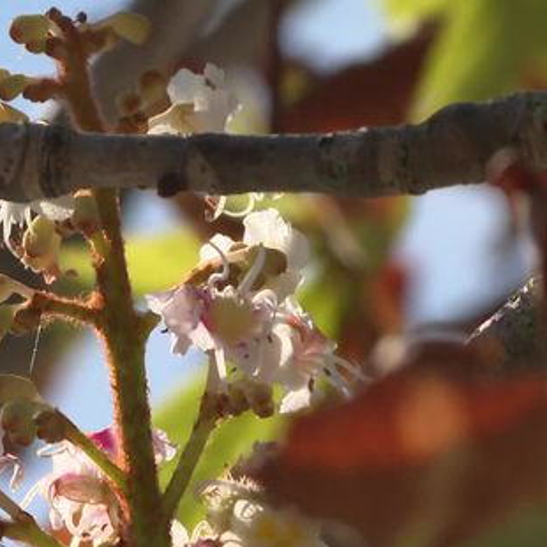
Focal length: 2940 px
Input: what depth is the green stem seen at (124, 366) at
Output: Around 54.1 cm.
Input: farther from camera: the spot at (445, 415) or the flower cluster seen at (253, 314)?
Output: The flower cluster seen at (253, 314) is further.
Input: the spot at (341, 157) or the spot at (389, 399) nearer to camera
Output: the spot at (389, 399)
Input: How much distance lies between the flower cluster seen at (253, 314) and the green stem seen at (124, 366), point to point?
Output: I'd say 3.3 cm.
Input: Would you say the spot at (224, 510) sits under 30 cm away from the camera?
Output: no
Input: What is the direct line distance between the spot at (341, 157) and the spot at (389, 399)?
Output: Close to 10.8 cm.
